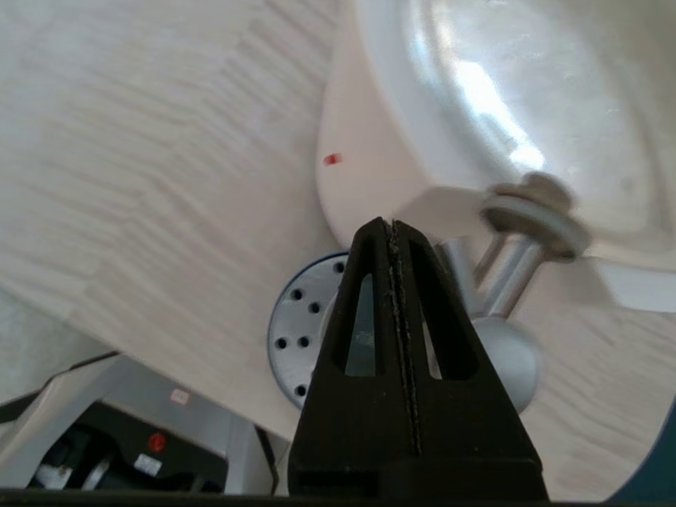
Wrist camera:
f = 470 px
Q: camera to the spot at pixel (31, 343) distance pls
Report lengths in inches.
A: About 40.9 in.
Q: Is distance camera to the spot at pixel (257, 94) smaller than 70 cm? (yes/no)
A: Yes
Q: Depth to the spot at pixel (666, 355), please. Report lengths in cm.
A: About 39.5 cm from the camera.
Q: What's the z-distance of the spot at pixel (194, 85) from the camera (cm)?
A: I'd say 37.3 cm.
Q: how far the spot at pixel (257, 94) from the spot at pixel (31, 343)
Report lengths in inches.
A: Estimated: 37.8 in.
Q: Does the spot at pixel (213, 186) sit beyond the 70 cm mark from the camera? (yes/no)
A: No
